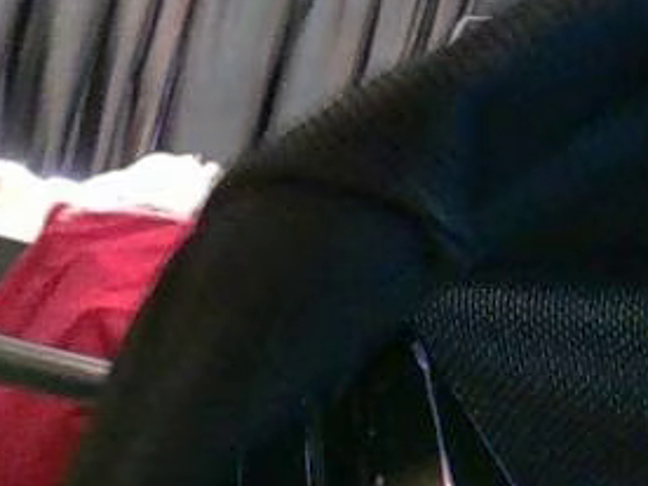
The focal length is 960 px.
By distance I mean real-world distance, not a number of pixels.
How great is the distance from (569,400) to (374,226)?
38 millimetres

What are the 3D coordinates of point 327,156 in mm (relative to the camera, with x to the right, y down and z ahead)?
(0, -7, 74)

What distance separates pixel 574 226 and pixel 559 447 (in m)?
0.023

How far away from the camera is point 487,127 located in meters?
0.078

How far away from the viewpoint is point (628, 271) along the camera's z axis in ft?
0.328

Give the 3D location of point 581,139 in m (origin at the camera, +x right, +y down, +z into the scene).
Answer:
(0.023, -0.009, 0.087)

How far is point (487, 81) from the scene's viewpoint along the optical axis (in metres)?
0.076

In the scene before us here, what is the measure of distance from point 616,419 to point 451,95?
45mm

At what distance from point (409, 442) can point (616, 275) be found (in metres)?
0.034

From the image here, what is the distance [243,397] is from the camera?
3.10 inches

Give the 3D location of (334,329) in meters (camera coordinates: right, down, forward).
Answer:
(0.001, 0.007, 0.078)

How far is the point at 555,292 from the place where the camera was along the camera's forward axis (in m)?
0.099

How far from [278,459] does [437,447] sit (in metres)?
0.013

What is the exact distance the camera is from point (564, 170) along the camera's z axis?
3.49 inches

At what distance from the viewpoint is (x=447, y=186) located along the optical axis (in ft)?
0.254

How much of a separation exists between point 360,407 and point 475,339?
0.022 m

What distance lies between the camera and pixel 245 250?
0.075 m

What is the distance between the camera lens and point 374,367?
0.271 ft
